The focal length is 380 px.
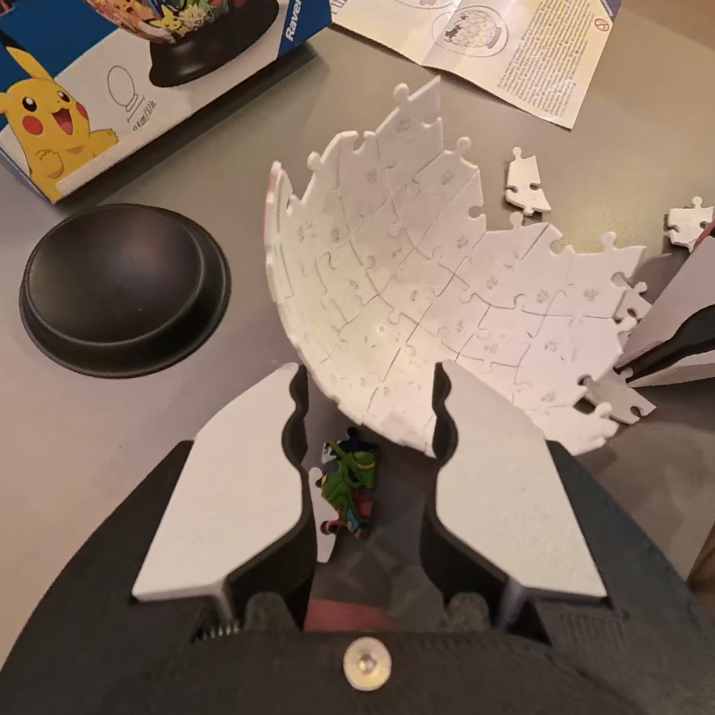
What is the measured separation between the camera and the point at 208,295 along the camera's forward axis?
184 millimetres

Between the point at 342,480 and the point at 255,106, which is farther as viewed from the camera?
the point at 255,106

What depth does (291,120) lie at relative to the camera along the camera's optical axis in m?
0.24

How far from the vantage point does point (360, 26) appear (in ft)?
0.90

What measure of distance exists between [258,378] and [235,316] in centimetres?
3.4

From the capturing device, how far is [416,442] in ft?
0.40

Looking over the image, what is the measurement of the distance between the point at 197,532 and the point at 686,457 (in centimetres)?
21.8

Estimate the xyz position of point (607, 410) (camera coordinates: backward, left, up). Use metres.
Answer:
(-0.125, -0.084, -0.019)

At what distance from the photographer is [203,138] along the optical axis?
230 millimetres

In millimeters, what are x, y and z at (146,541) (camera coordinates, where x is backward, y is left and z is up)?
(-66, 37, -33)

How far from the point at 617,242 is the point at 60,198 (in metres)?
0.29

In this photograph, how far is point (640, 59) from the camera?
0.947ft

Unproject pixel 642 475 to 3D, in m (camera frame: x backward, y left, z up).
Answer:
(-0.172, -0.134, -0.057)

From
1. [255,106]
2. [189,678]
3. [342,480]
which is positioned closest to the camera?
[189,678]

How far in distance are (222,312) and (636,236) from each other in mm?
234

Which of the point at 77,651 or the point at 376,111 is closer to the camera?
the point at 77,651

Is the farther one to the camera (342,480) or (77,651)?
(342,480)

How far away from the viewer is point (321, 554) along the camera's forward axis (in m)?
0.15

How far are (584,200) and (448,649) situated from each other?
25.9cm

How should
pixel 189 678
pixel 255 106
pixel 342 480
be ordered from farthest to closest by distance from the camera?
pixel 255 106 > pixel 342 480 > pixel 189 678

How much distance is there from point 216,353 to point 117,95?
0.403 feet

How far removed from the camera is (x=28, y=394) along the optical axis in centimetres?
16.8

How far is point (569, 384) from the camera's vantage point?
0.489 feet
